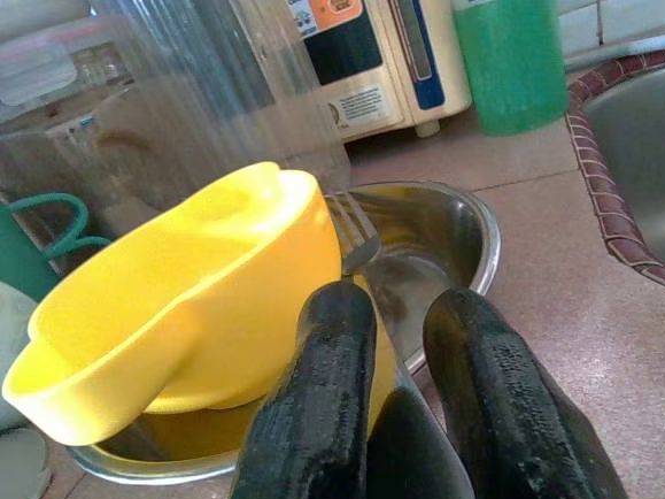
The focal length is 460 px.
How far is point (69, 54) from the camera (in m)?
0.231
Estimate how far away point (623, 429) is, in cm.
11.4
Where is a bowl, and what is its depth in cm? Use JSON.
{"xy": [174, 312], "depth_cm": 11.6}
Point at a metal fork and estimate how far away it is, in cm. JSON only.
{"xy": [358, 236], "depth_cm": 20.2}
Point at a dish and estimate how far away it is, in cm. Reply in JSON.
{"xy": [459, 246], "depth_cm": 17.7}
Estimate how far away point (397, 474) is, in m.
0.069
